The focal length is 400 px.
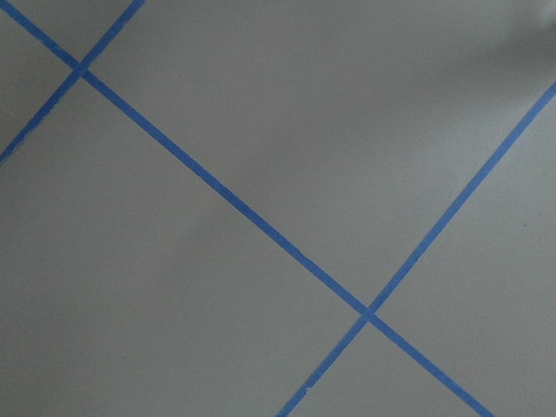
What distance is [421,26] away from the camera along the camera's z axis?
434 mm

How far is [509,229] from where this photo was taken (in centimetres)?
44.3

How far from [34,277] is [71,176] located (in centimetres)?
11.2

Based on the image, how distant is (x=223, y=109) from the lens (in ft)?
1.400

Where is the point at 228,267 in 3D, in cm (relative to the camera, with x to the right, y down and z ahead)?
(-5.4, 6.0, 42.9)

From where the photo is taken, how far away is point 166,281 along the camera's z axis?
0.426 meters

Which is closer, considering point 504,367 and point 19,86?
point 19,86

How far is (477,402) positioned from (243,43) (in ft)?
1.527

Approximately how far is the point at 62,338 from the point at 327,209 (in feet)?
1.015

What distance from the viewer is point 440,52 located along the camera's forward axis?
0.436m

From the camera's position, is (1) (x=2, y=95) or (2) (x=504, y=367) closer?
(1) (x=2, y=95)

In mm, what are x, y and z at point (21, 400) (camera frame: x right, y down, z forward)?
(-269, 198, 420)

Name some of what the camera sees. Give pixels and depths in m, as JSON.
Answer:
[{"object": "bench", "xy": [261, 113], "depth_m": 0.429}]

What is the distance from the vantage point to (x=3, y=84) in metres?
0.416

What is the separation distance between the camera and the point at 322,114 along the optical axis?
0.432 meters

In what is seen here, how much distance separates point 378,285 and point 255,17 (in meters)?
0.314

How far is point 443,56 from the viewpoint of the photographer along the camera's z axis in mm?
436
